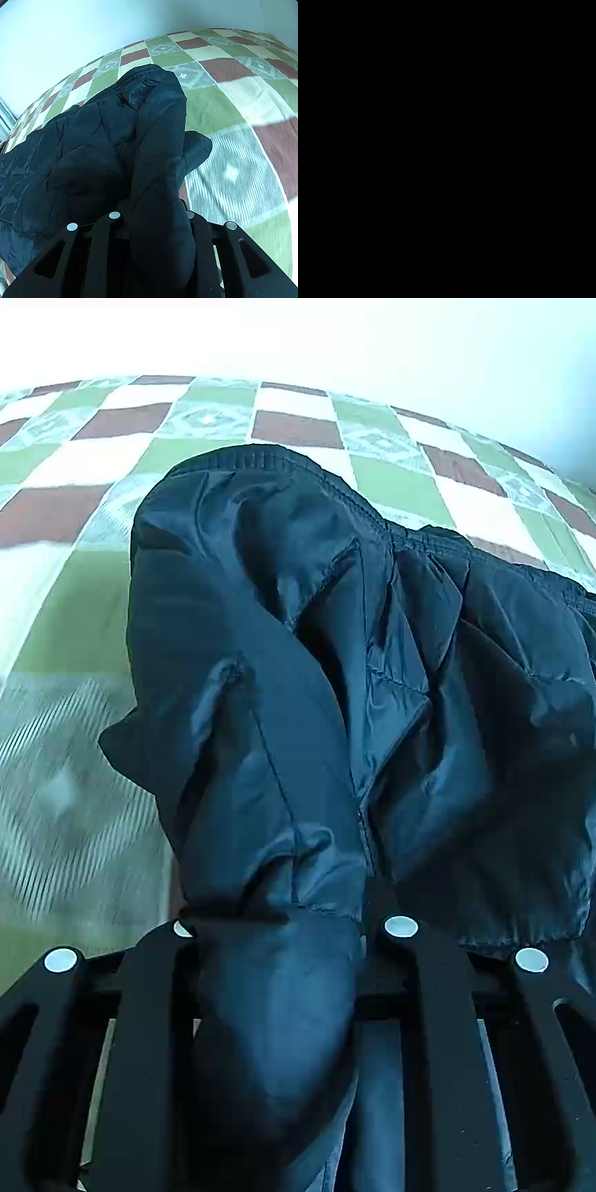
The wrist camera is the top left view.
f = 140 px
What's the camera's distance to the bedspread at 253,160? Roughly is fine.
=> ~5 inches
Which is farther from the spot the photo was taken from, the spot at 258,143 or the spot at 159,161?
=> the spot at 258,143
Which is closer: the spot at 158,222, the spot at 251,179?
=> the spot at 158,222
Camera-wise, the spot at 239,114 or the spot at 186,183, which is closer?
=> the spot at 186,183
